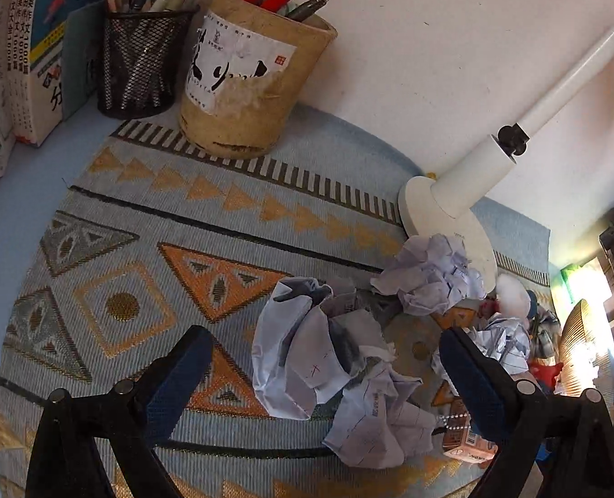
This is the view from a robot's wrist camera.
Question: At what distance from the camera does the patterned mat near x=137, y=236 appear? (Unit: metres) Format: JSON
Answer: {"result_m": 0.143}

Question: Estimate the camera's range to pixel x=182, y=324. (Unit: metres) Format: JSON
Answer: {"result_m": 0.131}

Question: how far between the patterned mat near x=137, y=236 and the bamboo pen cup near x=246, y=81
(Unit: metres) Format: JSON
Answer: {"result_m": 0.116}

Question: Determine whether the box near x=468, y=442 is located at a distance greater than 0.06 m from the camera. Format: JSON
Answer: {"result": true}

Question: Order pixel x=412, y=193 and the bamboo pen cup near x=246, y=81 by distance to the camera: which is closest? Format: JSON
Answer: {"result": "bamboo pen cup near x=246, y=81"}

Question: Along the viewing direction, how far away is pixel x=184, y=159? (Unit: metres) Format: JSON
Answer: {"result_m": 0.187}

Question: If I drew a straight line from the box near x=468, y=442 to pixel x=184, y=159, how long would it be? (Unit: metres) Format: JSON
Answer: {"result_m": 0.290}

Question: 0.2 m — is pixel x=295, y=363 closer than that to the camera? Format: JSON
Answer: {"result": true}

